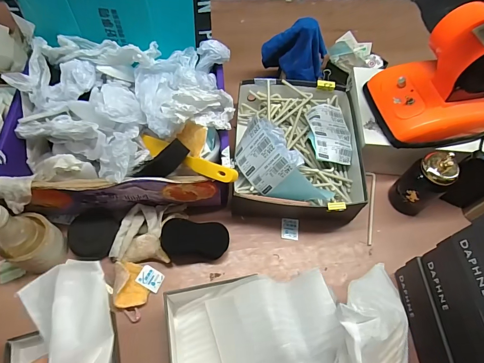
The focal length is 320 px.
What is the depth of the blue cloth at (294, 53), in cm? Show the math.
Edge pixels: (261, 51), (327, 51)
True size: about 15.1 cm
Size in the image = 327 - 261 = 66 px
Depth = focal length * true size / size in the image = 320 * 15.1 / 66 = 73.2 cm
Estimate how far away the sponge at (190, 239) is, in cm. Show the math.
Edge pixels: (160, 237), (229, 241)
True size: about 13.3 cm
Size in the image = sqrt((229 - 160)^2 + (241 - 237)^2) = 69 px
Depth = focal length * true size / size in the image = 320 * 13.3 / 69 = 61.7 cm
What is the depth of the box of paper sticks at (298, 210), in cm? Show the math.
Edge pixels: (298, 81), (298, 218)
True size: about 29.7 cm
Size in the image = 218 - 81 = 137 px
Depth = focal length * true size / size in the image = 320 * 29.7 / 137 = 69.4 cm
